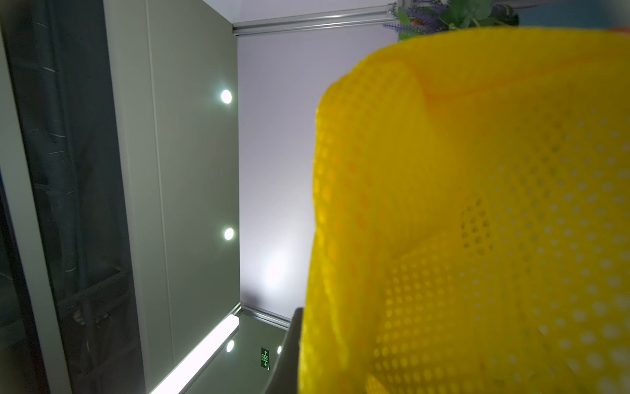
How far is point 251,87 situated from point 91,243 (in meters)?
1.79

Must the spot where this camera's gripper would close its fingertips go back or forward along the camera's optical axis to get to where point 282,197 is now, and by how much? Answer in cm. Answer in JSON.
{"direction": "forward", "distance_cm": 74.2}

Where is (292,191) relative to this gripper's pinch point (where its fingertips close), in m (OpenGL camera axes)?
(-0.068, 0.054, -0.722)

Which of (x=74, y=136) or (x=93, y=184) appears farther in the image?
(x=93, y=184)

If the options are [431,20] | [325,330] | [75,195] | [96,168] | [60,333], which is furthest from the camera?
[96,168]

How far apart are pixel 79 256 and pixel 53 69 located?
1126 mm

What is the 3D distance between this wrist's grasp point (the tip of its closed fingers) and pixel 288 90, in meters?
0.76

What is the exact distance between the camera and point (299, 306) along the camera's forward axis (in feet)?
2.96

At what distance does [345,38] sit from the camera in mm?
665

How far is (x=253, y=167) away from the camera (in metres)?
0.86

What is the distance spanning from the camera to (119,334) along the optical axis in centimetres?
188.1

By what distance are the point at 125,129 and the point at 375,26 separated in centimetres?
165.4

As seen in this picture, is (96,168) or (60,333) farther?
(96,168)

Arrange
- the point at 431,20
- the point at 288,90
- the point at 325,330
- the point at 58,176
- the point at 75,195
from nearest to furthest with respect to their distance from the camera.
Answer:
the point at 325,330, the point at 431,20, the point at 288,90, the point at 58,176, the point at 75,195

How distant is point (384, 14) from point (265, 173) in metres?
0.59

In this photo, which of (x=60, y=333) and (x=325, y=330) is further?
(x=60, y=333)

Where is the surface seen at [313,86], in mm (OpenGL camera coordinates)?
(9, 324, -722)

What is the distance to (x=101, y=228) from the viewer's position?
5.517 ft

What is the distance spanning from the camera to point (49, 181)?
132.9 centimetres

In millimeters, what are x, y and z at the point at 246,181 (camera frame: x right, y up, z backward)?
(-258, 41, -883)

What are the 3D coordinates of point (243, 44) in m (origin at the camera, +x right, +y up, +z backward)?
(-0.241, 0.490, -0.782)

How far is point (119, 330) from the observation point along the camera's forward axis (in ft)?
6.17

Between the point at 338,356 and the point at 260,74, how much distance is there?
2.815 ft

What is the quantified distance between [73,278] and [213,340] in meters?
1.51

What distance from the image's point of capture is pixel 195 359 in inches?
28.51

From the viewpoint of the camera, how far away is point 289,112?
766 mm

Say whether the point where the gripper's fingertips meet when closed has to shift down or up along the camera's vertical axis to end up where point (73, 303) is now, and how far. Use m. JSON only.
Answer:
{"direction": "down", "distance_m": 0.690}
